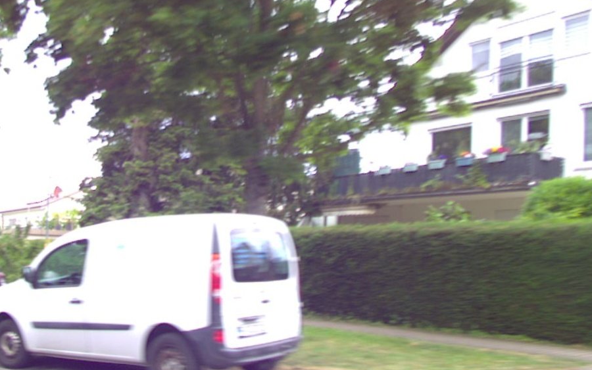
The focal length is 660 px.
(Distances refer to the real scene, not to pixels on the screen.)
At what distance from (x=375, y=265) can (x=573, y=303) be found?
366cm

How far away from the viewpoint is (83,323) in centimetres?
679

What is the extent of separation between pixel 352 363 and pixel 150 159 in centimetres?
1597

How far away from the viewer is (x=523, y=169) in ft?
69.2

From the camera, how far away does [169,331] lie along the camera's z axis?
20.7ft

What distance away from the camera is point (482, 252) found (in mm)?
12452

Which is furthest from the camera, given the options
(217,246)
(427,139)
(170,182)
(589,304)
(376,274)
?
(427,139)

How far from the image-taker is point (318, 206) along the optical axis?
87.4 ft

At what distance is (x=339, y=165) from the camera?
34.0 ft

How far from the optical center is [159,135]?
75.9 feet

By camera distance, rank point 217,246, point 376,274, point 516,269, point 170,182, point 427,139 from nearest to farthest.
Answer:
point 217,246 < point 516,269 < point 376,274 < point 170,182 < point 427,139

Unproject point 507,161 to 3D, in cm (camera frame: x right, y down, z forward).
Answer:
(607, -60, 2137)

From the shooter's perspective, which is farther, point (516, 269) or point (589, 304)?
point (516, 269)

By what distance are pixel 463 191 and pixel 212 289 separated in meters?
16.9

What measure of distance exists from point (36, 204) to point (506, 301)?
56.6 meters

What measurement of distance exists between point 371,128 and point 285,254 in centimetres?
559

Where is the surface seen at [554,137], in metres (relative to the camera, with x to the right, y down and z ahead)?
(7.61, -1.31, 22.32)

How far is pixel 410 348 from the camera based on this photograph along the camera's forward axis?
9.93 meters

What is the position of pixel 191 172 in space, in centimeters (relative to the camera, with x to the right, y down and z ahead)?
(-370, -45, 2328)

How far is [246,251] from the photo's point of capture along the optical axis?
256 inches

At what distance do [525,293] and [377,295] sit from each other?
2949 millimetres

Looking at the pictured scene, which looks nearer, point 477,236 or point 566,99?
point 477,236

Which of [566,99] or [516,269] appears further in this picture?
[566,99]
